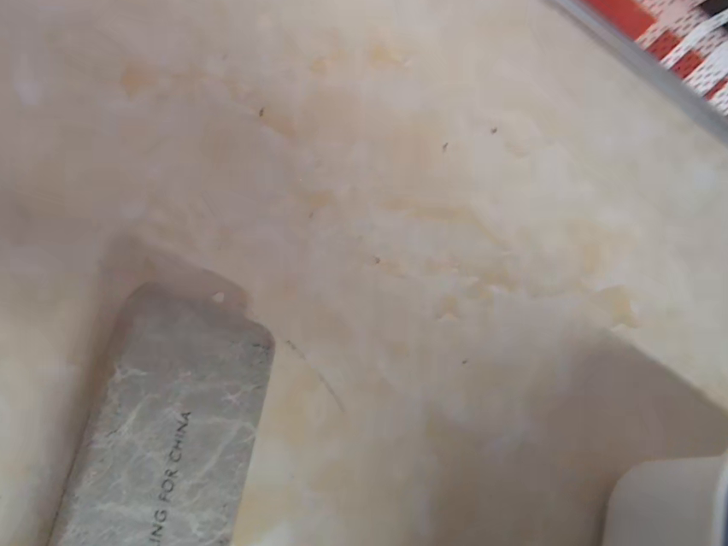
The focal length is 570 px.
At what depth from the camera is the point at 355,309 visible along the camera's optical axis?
0.32 meters

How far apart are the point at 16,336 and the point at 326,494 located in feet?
0.53

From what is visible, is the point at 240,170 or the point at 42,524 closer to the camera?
the point at 42,524

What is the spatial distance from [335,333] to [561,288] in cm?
17.9

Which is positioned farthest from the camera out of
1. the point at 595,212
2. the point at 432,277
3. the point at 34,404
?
the point at 595,212

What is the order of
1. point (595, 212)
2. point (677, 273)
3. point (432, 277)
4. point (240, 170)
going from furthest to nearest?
point (677, 273) → point (595, 212) → point (432, 277) → point (240, 170)

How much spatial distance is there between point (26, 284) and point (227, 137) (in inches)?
4.90

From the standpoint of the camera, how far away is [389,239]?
1.116 feet

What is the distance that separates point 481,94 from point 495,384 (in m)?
0.18

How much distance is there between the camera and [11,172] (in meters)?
0.22

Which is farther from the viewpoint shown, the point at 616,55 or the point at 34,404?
the point at 616,55

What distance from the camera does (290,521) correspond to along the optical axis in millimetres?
265

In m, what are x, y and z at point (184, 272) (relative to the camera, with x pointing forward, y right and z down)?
(0.260, -0.084, -0.001)

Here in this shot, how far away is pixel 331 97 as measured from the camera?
13.35 inches

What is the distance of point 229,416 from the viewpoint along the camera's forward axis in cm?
22.3

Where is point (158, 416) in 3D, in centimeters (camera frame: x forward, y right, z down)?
(20.5, -7.7, 5.1)

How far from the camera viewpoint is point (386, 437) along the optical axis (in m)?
0.31

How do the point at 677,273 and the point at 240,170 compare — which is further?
the point at 677,273

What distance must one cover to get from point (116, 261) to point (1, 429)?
3.25 inches

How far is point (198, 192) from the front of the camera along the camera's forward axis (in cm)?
27.3

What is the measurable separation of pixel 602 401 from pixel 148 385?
30.9 cm

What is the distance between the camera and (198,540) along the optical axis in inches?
8.07

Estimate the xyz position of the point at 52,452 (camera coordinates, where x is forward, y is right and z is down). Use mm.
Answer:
(207, -124, 68)
